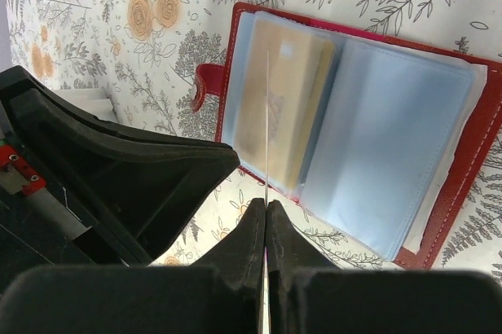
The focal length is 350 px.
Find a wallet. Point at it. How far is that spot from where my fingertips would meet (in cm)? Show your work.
Where the fingertips would meet: at (267, 208), depth ~ 14.9 cm
Wallet: at (363, 112), depth ~ 16.8 cm
Ahead = object depth - fingertip depth = 16.8 - 14.9 = 1.9 cm
Right of the fingertips ~ 4.6 cm
Down from the fingertips ~ -4.3 cm
Total distance = sqrt(ahead**2 + right**2 + down**2) = sqrt(1.9**2 + 4.6**2 + (-4.3)**2) = 6.6 cm
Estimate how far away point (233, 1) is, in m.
0.222
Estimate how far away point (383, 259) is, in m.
0.189
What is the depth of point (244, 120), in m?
0.222
